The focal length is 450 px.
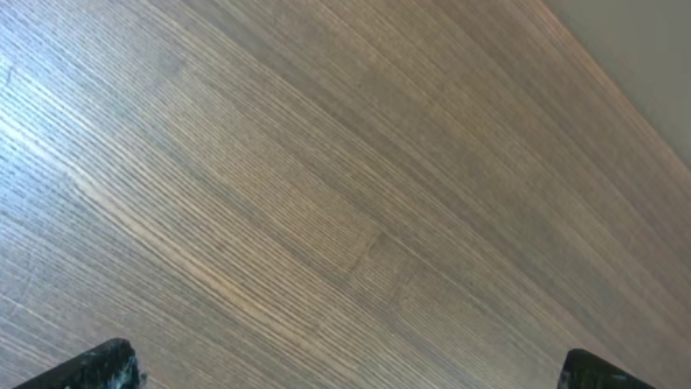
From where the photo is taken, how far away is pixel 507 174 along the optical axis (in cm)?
35.8

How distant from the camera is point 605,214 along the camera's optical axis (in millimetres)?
396

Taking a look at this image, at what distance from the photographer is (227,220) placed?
0.267 m

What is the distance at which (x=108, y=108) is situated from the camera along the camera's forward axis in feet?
0.831

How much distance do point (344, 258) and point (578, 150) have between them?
0.821 feet

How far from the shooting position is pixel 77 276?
0.232 m

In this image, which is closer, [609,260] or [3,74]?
[3,74]

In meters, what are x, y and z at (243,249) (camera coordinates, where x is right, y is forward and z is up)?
(-0.061, 0.267, -0.033)

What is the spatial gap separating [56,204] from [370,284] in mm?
188

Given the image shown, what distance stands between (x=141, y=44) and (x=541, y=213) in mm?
319

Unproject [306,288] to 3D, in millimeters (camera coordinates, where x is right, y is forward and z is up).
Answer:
(-24, 277, -59)

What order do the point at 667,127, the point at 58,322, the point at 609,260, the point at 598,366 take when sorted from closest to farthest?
the point at 598,366, the point at 58,322, the point at 609,260, the point at 667,127

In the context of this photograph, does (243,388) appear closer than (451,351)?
Yes

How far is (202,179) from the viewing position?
26.6 centimetres

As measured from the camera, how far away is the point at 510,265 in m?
0.343

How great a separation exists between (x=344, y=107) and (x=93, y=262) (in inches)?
7.16

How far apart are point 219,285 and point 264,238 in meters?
0.039

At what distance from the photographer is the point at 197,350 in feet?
0.809

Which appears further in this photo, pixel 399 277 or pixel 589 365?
pixel 399 277

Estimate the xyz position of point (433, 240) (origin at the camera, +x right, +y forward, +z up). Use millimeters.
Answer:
(64, 320, -34)

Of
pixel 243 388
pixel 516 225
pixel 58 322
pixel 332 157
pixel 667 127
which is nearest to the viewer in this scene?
pixel 58 322

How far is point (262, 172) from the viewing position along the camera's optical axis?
0.281m

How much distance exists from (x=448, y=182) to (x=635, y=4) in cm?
23.3
